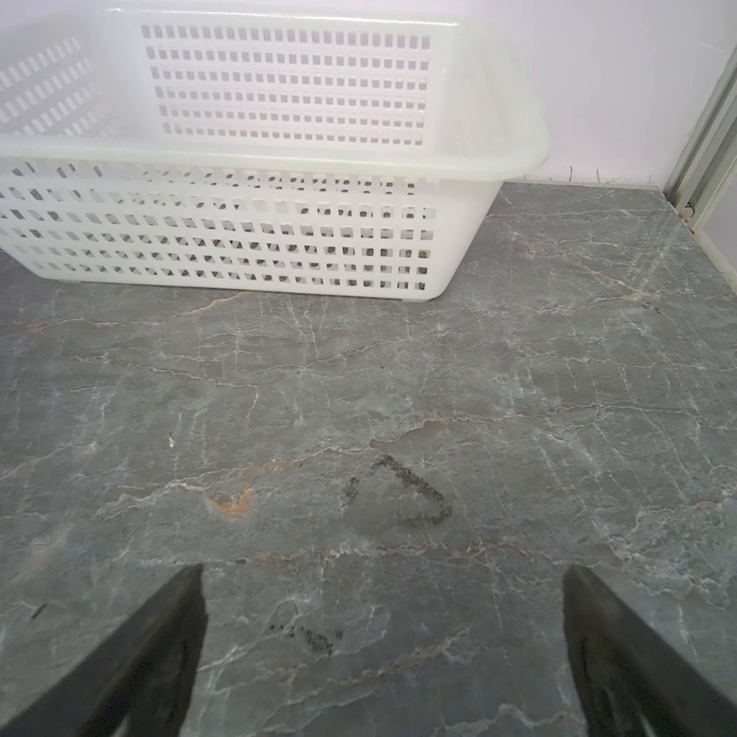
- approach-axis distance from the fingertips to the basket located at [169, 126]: 38.5 centimetres
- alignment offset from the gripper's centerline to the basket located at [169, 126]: Left: 19.9 centimetres / up: 9.1 centimetres
